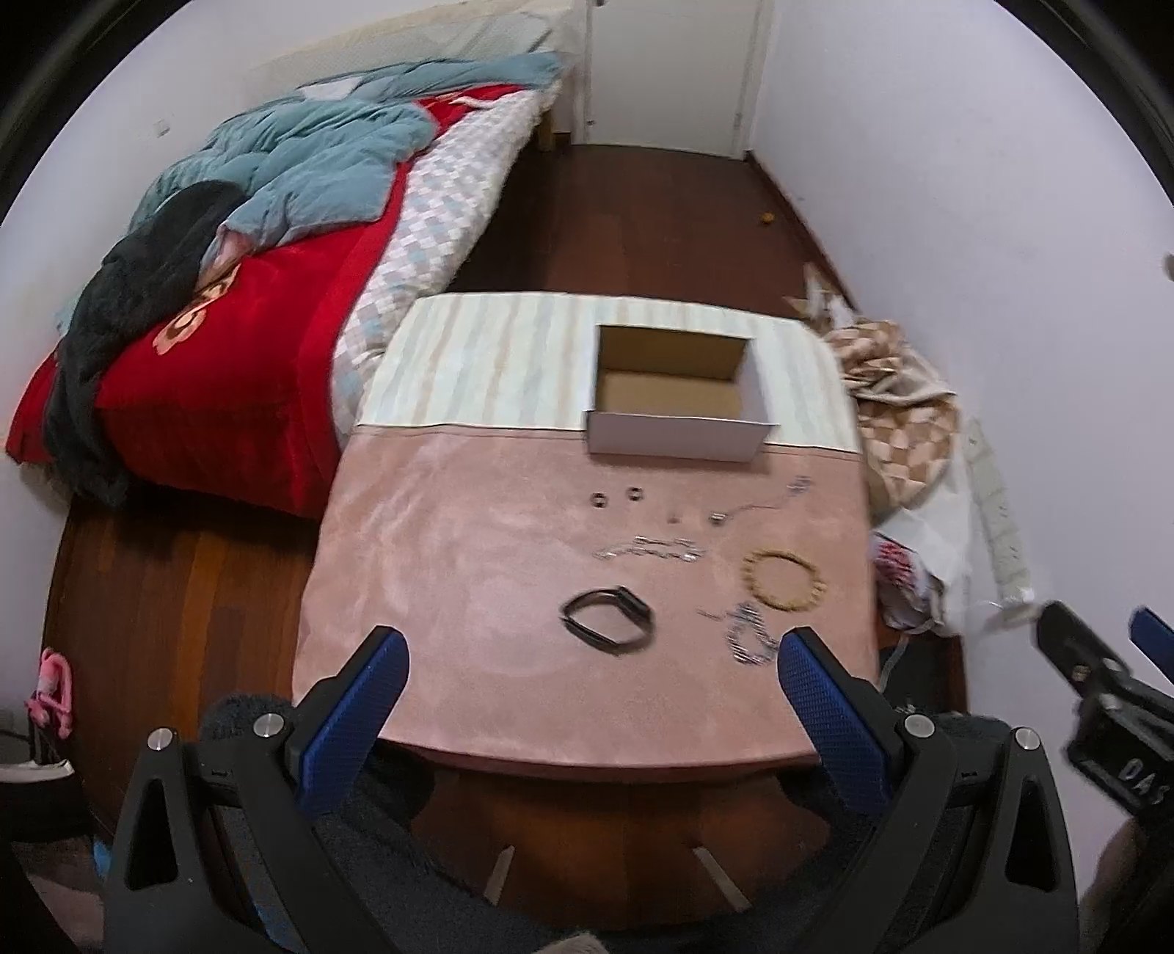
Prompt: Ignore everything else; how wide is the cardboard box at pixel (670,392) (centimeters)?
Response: 18.5

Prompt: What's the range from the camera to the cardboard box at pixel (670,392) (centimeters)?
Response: 49.0

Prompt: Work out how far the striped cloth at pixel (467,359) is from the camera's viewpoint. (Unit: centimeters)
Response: 50.7

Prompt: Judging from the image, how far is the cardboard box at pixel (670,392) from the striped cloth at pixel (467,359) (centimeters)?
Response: 24.3

